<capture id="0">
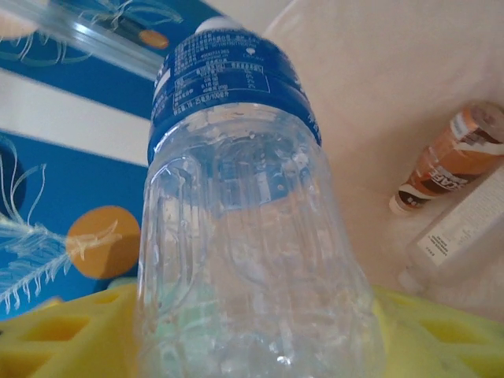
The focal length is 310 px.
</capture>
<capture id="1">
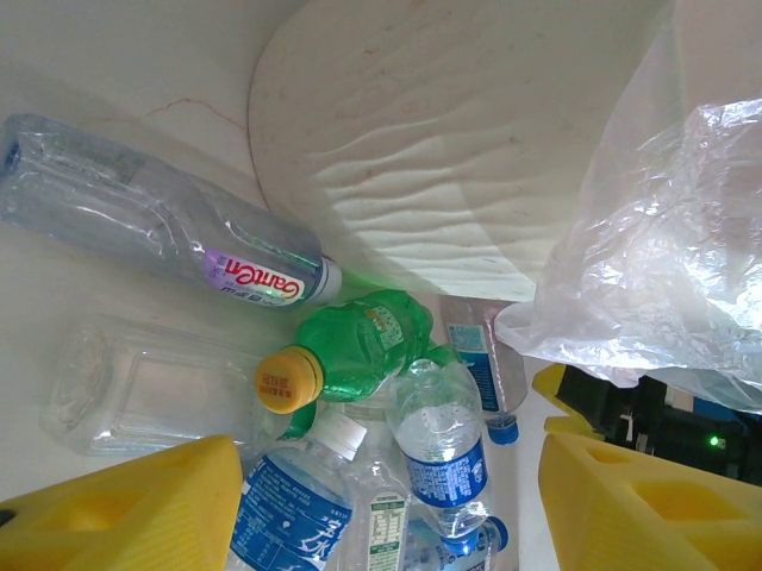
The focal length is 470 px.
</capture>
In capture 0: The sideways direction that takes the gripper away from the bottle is left.
